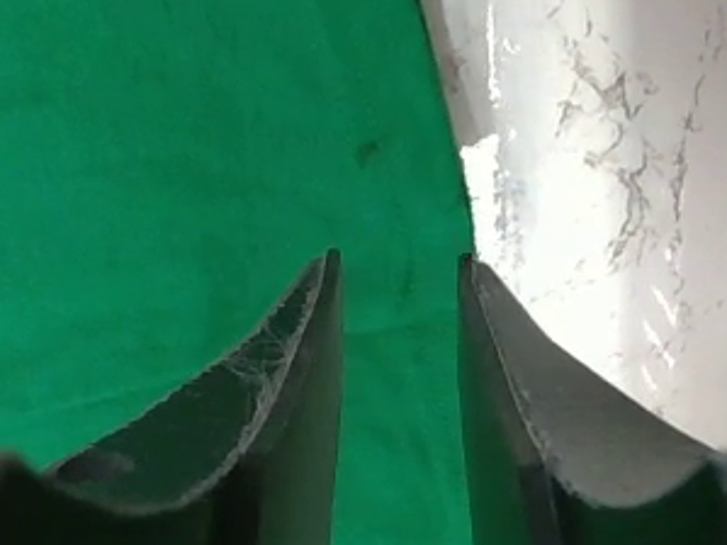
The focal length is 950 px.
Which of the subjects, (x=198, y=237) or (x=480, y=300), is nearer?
(x=480, y=300)

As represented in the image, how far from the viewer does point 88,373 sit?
23.3cm

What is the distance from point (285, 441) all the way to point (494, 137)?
135mm

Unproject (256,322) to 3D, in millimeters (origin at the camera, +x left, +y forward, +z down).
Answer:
(25, 226, 11)

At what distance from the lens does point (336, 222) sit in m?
0.21

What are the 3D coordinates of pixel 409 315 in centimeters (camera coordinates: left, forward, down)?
(-1.1, 22.4, 0.9)

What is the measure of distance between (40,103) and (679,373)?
16.0cm

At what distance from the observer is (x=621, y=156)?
20.7cm

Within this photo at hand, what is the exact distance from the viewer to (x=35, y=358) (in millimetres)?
232

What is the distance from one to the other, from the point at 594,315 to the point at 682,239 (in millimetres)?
27

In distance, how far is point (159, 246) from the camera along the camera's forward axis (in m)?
0.22

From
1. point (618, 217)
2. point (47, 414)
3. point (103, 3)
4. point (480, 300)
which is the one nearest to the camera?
point (480, 300)

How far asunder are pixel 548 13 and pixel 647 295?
0.236 ft

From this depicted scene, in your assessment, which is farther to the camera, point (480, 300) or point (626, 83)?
point (626, 83)

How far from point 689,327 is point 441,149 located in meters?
0.08

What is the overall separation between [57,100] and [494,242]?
0.330 ft

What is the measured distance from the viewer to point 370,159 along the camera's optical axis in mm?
205

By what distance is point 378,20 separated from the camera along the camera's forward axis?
0.19 meters

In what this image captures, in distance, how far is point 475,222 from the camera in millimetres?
215

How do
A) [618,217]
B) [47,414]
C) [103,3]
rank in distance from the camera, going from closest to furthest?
[103,3], [618,217], [47,414]

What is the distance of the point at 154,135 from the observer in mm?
205

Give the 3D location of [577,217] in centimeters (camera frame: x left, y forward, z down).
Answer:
(-4.9, 21.4, -1.3)
